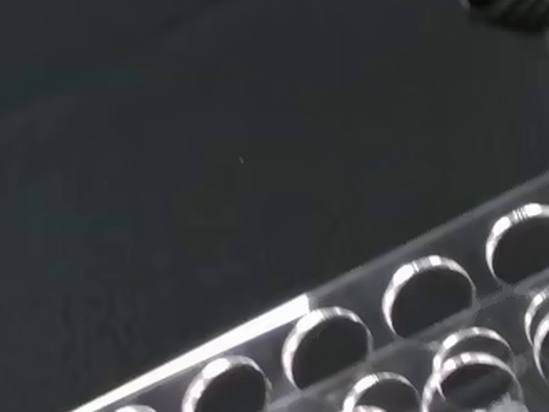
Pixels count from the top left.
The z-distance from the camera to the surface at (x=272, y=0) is 395mm.
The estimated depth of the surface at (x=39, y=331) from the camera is 352mm.
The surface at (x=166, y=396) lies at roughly 227mm from the camera.
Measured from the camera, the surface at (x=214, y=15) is 405mm away.
